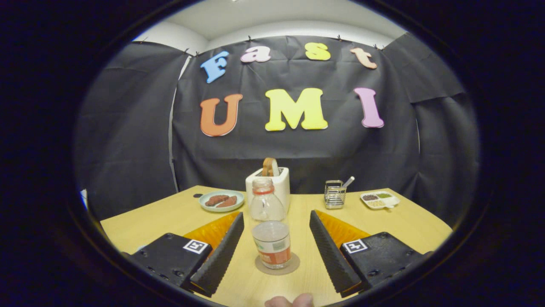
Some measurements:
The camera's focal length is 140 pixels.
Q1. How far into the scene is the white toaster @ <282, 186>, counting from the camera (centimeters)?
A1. 42.8

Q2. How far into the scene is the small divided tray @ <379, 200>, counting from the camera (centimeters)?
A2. 41.7

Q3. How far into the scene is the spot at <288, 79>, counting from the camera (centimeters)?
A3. 73.5

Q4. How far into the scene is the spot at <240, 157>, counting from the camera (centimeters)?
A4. 79.0

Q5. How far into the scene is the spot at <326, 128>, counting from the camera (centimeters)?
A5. 68.9

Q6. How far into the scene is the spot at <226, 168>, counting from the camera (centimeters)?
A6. 81.5

